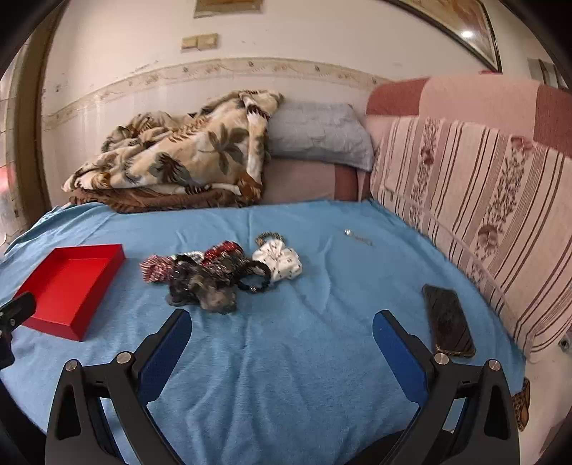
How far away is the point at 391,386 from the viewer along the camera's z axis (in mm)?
196

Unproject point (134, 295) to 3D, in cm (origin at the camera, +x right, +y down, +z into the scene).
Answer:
(-24.9, 8.2, 30.5)

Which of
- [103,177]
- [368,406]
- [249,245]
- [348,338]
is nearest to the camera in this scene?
[368,406]

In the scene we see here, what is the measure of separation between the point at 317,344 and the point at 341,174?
2.080ft

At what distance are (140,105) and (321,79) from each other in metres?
0.857

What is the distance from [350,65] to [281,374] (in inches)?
46.99

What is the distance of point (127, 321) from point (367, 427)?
0.342 metres

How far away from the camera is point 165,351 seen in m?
0.075

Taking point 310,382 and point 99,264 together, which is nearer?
point 310,382

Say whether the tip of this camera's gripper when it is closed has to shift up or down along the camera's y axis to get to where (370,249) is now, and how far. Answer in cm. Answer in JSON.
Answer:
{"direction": "up", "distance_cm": 3.2}

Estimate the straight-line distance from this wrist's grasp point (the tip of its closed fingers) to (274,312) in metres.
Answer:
0.187

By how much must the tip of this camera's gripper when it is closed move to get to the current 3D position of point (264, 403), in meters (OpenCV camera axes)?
(-0.020, 0.124, 0.056)

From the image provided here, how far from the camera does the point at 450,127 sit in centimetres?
35.1

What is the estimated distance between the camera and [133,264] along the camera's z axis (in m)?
0.378

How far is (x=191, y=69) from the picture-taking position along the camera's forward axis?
2.230 ft

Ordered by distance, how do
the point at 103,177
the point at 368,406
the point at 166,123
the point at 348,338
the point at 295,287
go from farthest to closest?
the point at 166,123 → the point at 103,177 → the point at 295,287 → the point at 348,338 → the point at 368,406

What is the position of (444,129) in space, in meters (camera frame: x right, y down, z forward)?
(0.398, -0.290, 0.372)

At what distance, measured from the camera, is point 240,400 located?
18.6 centimetres

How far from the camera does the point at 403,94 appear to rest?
22.78 inches

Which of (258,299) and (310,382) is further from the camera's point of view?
(258,299)

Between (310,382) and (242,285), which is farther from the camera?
(242,285)

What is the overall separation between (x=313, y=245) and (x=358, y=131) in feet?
1.656

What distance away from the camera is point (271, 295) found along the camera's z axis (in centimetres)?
33.8

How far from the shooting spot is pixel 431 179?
0.443 meters

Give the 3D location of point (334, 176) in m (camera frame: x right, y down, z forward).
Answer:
(0.184, -0.250, 0.729)

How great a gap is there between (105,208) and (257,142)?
0.578 meters

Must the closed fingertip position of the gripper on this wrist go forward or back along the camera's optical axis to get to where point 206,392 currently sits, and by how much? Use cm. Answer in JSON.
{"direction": "forward", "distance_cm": 5.9}
